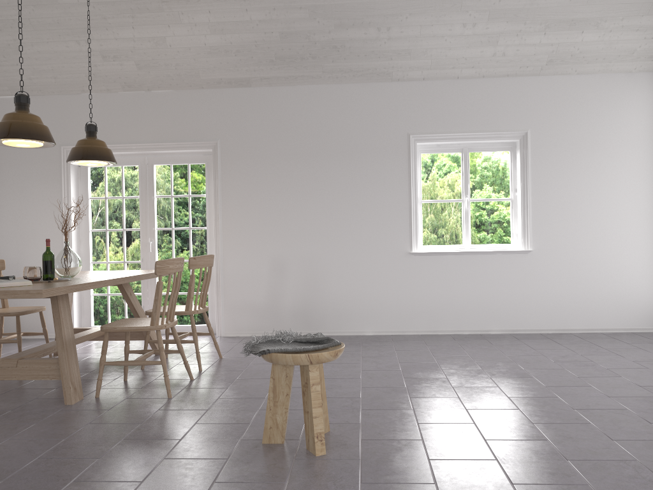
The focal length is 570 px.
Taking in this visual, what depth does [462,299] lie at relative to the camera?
587 cm

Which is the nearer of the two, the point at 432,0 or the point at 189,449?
the point at 189,449

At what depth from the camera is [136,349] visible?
5.39 metres

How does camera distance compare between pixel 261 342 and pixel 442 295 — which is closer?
pixel 261 342

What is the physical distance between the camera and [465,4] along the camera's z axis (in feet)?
16.9

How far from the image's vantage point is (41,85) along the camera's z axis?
19.8 ft

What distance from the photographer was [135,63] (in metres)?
5.76

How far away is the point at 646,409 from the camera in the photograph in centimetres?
321

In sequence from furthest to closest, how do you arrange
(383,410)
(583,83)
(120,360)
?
(583,83) > (120,360) > (383,410)

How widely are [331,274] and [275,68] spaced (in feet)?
7.21

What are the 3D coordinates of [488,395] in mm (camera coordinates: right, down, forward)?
(1019, 947, 3549)

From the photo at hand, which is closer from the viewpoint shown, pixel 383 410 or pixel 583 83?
pixel 383 410

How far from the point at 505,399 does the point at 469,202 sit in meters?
2.96

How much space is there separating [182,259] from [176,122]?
2610 millimetres

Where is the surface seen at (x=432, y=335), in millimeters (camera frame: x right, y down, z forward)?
(1088, 931, 5795)

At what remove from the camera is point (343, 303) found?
234 inches

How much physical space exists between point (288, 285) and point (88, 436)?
3195 mm

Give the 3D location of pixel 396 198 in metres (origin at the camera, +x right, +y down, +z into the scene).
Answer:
(0.73, -0.48, 5.90)

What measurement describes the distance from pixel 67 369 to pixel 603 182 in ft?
17.0

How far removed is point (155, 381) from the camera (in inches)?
161

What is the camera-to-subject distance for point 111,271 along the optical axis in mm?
5356

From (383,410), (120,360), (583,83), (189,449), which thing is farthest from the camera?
(583,83)

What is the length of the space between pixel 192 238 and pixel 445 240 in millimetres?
2764
